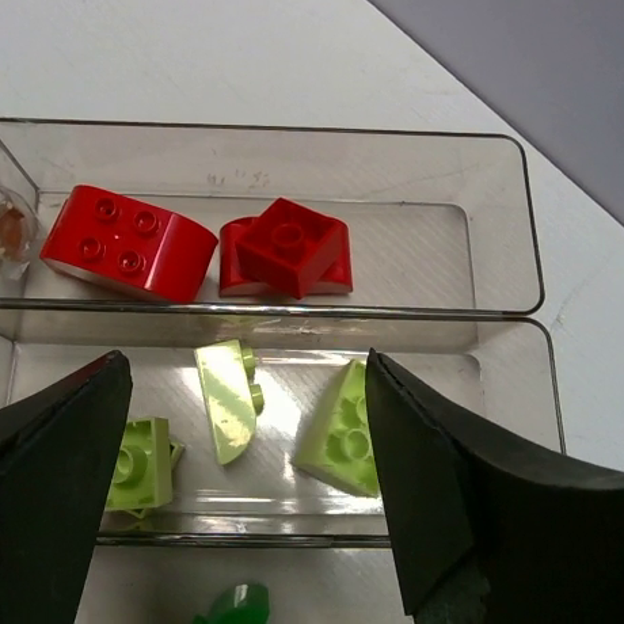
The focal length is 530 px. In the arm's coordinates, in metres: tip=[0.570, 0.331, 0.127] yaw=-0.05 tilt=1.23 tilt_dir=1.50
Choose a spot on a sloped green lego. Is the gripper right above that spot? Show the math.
Sloped green lego: pixel (228, 365)
Going straight down, the gripper lands at: (245, 403)
Offset right in the picture: about -0.008 m
Offset up in the picture: about 0.016 m
Picture right, in the arm's axes = (cos(yaw), sin(yaw)) = (cos(-0.05), sin(-0.05)) = (0.999, -0.050)
Picture up, in the arm's axes = (-sin(yaw), cos(yaw)) = (0.050, 0.999)
Move = offset right * picture right + offset up * picture up = -0.008 * (0.999, -0.050) + 0.016 * (0.050, 0.999) = (-0.007, 0.016) m
New position = tip + move = (0.570, 0.331) + (-0.007, 0.016) = (0.563, 0.347) m
Length of the move = sqrt((-0.007)^2 + 0.016^2) = 0.017 m
Lined up (within 0.02 m)? 0.017 < 0.02, so yes
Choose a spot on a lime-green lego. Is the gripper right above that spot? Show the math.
Lime-green lego: pixel (143, 467)
Going straight down, the gripper lands at: (245, 403)
Offset right in the picture: about -0.038 m
Offset up in the picture: about -0.025 m
Picture right, in the arm's axes = (cos(yaw), sin(yaw)) = (cos(-0.05), sin(-0.05)) = (0.999, -0.050)
Picture up, in the arm's axes = (-sin(yaw), cos(yaw)) = (0.050, 0.999)
Move = offset right * picture right + offset up * picture up = -0.038 * (0.999, -0.050) + (-0.025) * (0.050, 0.999) = (-0.039, -0.023) m
New position = tip + move = (0.570, 0.331) + (-0.039, -0.023) = (0.531, 0.308) m
Length of the move = sqrt((-0.039)^2 + (-0.023)^2) = 0.045 m
Lined up (within 0.02 m)? 0.045 >= 0.02, so no
